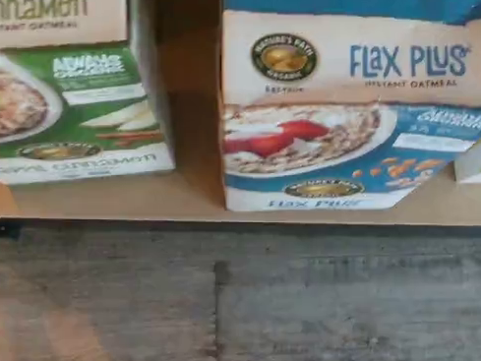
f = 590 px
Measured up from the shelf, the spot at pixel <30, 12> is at 20cm.
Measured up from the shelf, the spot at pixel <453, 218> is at 0cm.
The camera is 44cm above the shelf.
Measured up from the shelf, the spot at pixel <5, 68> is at 20cm.
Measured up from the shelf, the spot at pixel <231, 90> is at 20cm.
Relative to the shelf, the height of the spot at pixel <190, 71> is 0cm.
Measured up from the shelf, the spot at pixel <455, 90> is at 20cm.
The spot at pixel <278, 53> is 20cm above the shelf.
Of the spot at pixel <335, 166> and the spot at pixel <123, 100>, the spot at pixel <335, 166> is lower.
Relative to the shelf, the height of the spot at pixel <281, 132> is 17cm.
